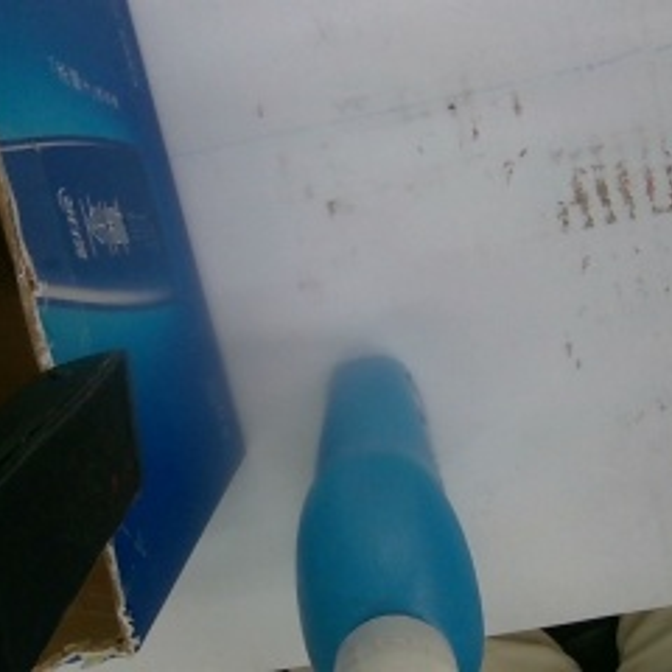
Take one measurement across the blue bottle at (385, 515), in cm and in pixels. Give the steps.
Real size: about 4.5 cm
Edge pixels: (303, 515), (455, 515)
Apparent size = 455 - 303 = 152 px
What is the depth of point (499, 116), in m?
0.303
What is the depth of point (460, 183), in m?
0.309
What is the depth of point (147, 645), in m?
0.363
